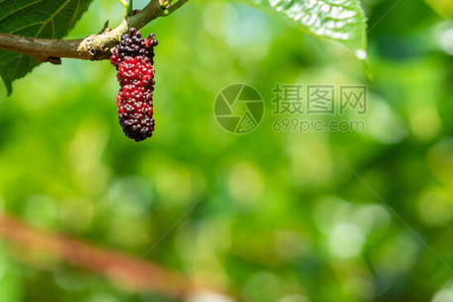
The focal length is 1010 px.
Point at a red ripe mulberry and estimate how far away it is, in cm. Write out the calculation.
Location: (135, 84)
Edges: (133, 29), (137, 140)
Span in pixels = sqrt((137 - 133)^2 + (140 - 29)^2) = 111 px
Actual span: about 2.9 cm
Distance from the camera = focal length * actual span / span in pixels = 1010 * 2.9 / 111 = 26.4 cm
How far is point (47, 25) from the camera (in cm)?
30.9
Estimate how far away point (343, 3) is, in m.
0.24
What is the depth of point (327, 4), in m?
0.24
